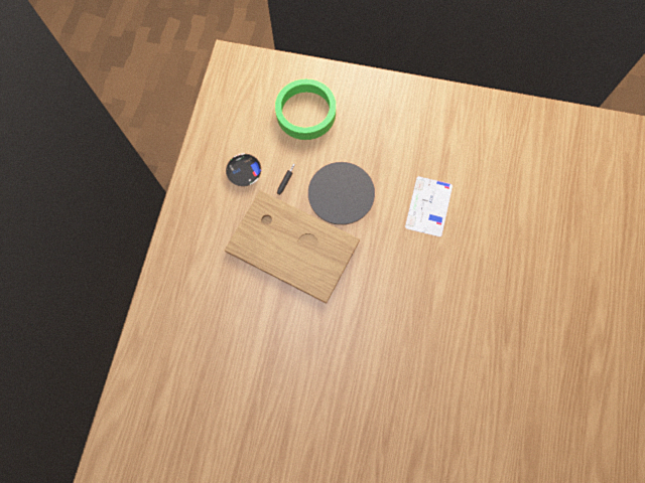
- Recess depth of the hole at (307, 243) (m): 0.003
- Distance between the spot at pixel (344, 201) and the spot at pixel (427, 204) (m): 0.125
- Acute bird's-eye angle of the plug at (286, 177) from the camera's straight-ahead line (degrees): 28
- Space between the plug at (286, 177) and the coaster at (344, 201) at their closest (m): 0.029
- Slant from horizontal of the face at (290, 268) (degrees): 0
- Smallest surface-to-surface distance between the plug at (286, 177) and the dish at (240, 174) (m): 0.033
